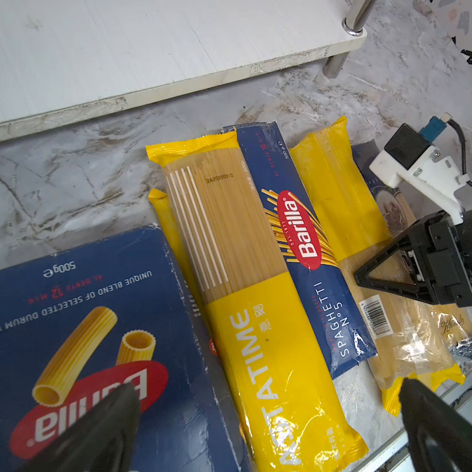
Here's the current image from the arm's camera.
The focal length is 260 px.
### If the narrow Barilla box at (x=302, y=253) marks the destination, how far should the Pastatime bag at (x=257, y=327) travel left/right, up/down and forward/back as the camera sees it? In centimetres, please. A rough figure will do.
4 centimeters right / 6 centimeters up / 5 centimeters forward.

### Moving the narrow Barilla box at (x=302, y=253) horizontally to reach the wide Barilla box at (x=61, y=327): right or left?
Left.

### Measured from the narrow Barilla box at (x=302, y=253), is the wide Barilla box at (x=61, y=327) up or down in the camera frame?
Down.

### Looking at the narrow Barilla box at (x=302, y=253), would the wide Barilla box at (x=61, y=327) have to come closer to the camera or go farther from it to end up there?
Farther.

